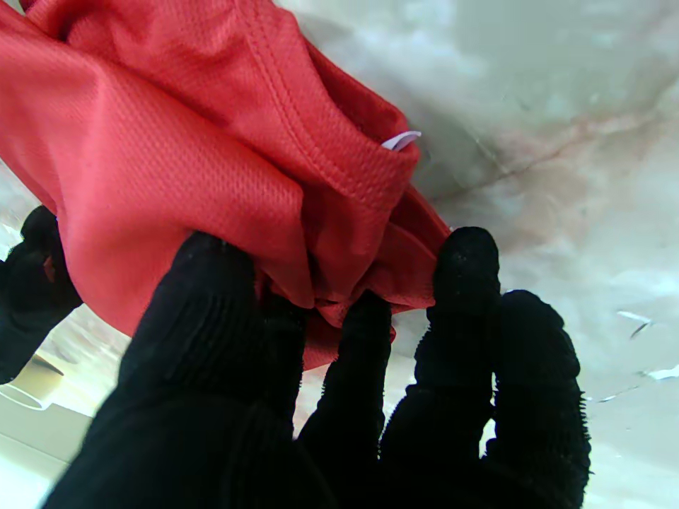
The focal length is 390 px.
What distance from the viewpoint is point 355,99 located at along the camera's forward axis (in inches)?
4.45

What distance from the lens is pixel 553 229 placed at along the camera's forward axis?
4.92 inches

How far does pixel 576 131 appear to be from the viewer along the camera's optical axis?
10.6cm

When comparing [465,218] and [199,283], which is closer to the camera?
[199,283]

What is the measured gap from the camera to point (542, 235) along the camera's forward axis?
0.127m

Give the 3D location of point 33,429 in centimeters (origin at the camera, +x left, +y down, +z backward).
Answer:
(42.5, 24.4, -49.0)

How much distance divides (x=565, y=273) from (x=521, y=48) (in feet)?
0.235

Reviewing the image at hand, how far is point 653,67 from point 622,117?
12mm

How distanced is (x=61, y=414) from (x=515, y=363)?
0.654m

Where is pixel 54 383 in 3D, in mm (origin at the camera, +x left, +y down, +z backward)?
(443, 201, -555)

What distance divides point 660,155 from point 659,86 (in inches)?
0.69

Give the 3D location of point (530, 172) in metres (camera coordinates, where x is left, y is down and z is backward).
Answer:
(-0.054, -0.024, -0.117)

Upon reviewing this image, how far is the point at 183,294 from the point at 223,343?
0.013 m

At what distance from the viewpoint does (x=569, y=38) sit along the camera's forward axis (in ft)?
0.313

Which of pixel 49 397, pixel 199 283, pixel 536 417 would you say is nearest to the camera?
pixel 199 283

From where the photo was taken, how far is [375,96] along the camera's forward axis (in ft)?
0.376

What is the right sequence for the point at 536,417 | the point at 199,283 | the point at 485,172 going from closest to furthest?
1. the point at 199,283
2. the point at 536,417
3. the point at 485,172

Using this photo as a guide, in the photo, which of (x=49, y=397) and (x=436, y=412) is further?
(x=49, y=397)

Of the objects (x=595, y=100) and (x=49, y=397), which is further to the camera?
(x=49, y=397)

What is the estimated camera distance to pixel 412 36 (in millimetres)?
107

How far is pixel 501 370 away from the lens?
0.101 metres

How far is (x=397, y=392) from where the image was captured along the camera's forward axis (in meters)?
0.208

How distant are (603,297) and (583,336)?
1.9 centimetres
